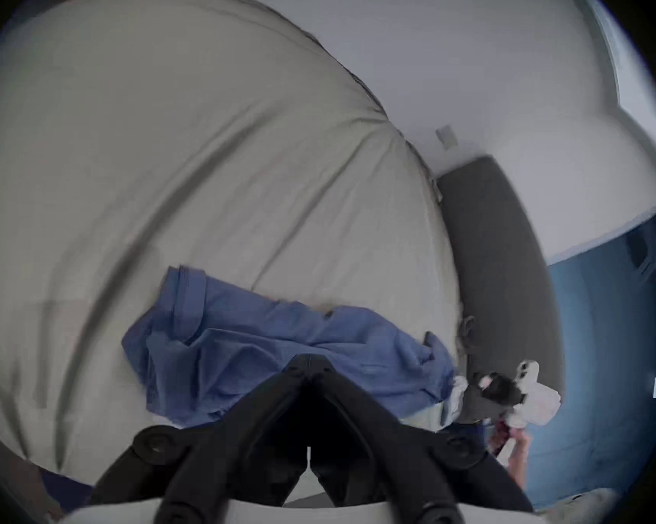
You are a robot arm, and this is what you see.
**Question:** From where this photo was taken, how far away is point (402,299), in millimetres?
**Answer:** 444 millimetres

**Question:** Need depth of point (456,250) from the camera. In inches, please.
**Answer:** 42.8 inches

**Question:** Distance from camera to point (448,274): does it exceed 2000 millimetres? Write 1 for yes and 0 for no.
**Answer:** 0

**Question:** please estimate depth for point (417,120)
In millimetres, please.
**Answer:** 1101 millimetres

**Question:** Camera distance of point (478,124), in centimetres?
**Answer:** 100.4 centimetres

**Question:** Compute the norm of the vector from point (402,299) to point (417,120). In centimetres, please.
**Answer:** 122.7 centimetres

